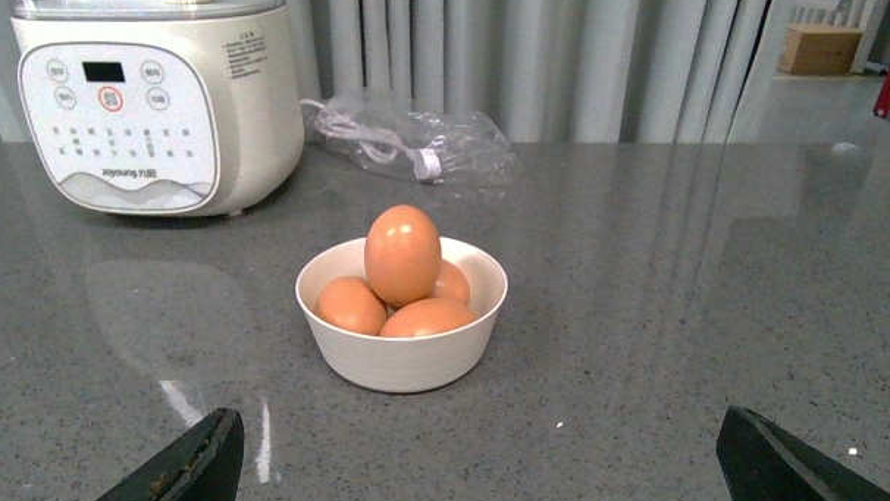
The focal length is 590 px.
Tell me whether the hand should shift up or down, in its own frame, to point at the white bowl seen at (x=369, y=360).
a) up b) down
b)
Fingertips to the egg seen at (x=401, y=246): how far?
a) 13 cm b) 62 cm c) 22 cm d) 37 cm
c)
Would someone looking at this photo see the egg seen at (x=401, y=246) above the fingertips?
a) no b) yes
b)
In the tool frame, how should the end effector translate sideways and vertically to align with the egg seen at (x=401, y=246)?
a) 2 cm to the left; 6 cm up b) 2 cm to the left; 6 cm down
b)
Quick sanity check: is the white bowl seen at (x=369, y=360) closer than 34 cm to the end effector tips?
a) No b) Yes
b)
